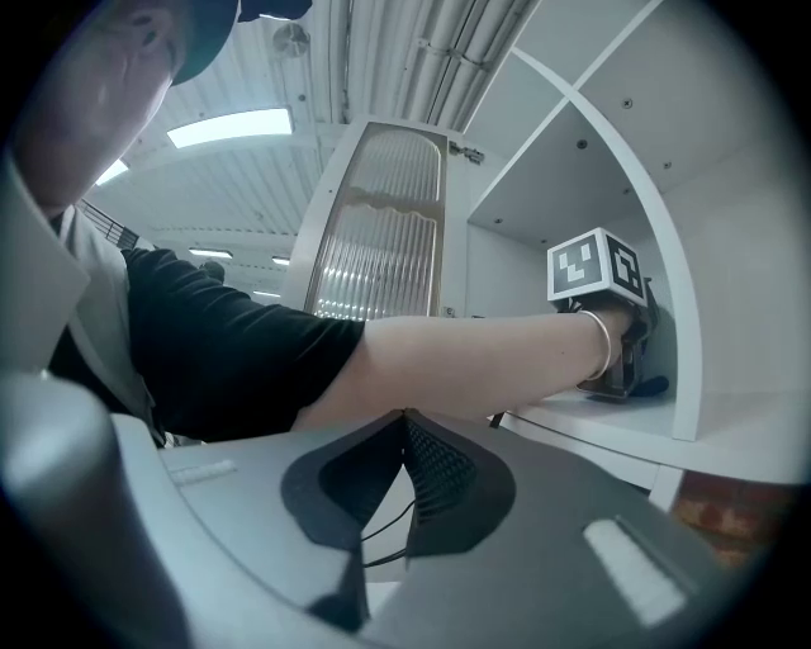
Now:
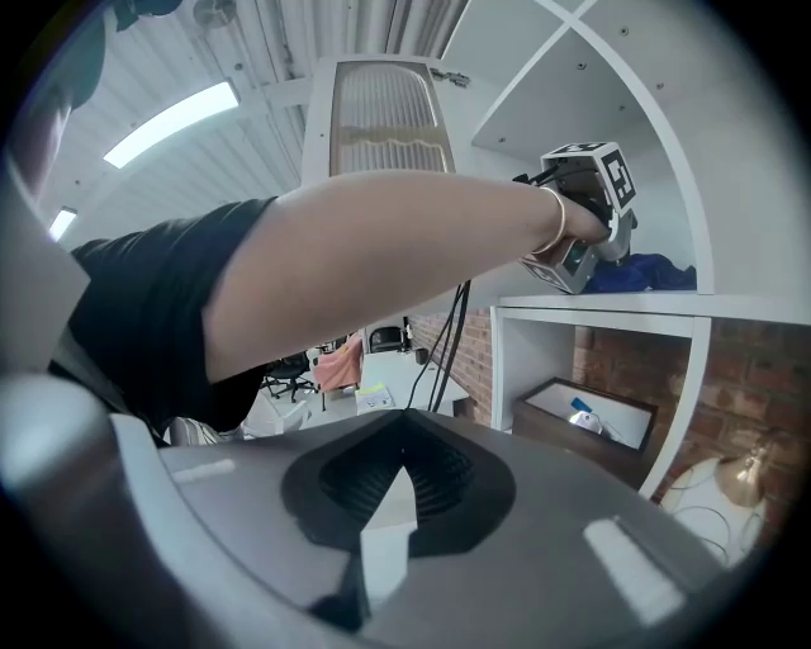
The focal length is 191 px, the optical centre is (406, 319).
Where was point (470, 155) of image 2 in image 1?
[463, 233]
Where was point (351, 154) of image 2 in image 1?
[350, 215]
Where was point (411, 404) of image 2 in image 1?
hidden
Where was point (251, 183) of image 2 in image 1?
[288, 207]
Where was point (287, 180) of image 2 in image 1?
hidden
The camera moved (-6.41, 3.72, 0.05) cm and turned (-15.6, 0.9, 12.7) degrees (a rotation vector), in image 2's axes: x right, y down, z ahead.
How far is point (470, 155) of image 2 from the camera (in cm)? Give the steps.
Same point in image 1: (463, 233)
Lens distortion: too large to triangulate
Depth by eye ≈ 28.4 cm
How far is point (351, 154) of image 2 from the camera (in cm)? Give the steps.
Same point in image 1: (350, 215)
Lens distortion: too large to triangulate
Depth by eye ≈ 25.7 cm
